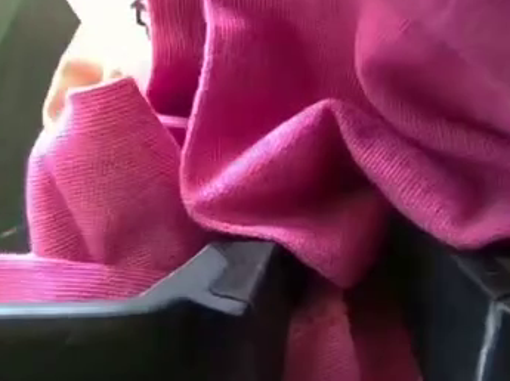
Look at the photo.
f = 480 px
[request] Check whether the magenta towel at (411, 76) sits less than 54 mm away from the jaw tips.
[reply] yep
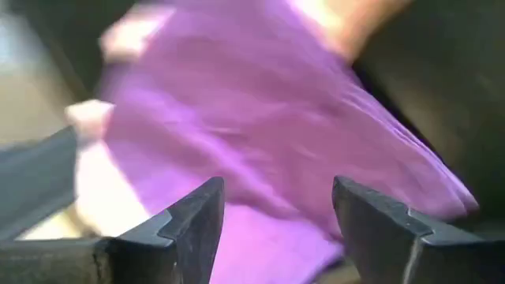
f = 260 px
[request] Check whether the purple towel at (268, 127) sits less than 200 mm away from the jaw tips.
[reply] yep
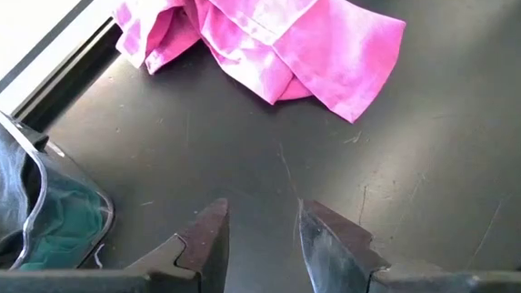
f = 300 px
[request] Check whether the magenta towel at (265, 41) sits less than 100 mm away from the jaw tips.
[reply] nope
